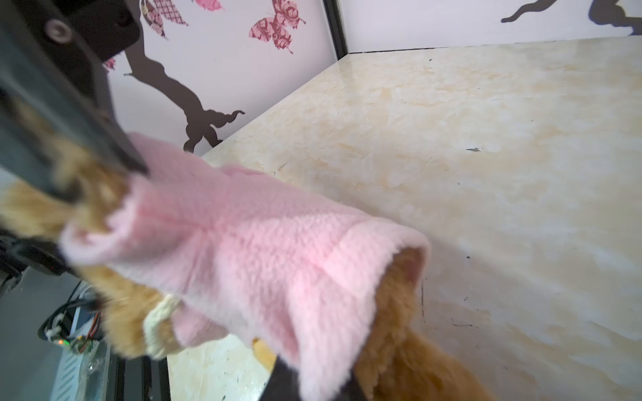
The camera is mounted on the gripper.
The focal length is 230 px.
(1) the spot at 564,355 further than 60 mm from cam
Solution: Yes
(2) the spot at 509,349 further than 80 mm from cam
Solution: Yes
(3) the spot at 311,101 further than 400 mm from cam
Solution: Yes
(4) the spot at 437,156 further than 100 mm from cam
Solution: Yes
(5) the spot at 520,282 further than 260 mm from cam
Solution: No
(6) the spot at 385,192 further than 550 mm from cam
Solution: No
